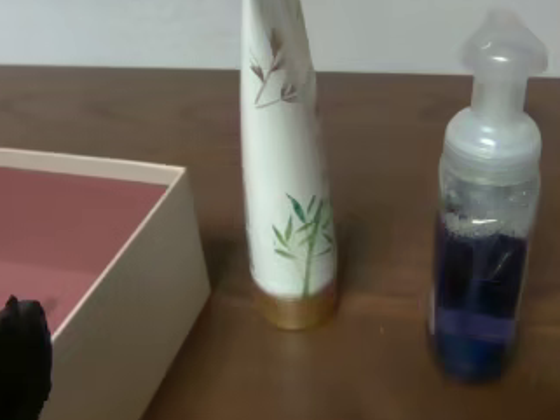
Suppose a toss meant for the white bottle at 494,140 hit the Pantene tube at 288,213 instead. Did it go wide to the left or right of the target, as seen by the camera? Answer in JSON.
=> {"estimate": "left"}
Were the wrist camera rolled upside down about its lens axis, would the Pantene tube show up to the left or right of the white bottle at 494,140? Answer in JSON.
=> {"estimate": "right"}
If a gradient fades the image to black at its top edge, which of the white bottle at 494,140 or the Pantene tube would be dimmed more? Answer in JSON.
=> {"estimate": "the white bottle"}
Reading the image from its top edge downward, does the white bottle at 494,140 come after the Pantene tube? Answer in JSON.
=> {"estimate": "no"}
